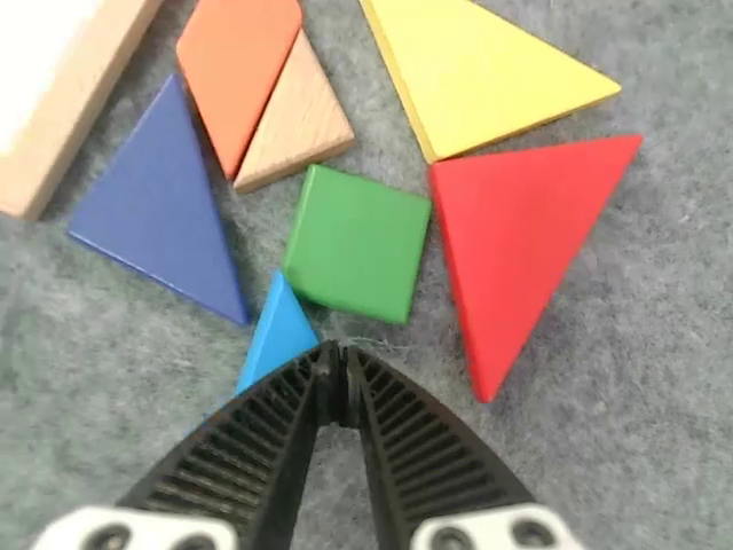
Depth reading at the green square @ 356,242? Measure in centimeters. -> 13.4 centimetres.
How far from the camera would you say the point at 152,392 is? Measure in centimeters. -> 12.5 centimetres.
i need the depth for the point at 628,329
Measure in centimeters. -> 15.6 centimetres.
